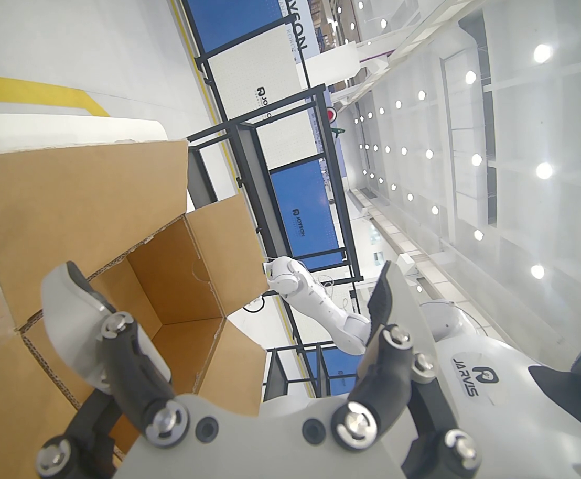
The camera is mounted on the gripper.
* **lens-to-open brown cardboard box located at (72, 203) distance:** 0.6 feet
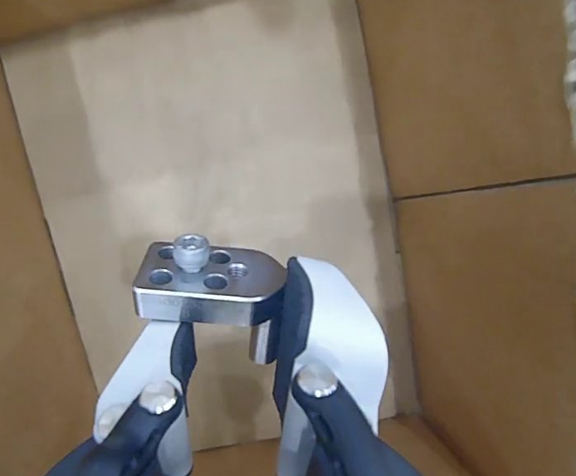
* **lens-to-spot at (217, 316) distance:** 0.3 feet
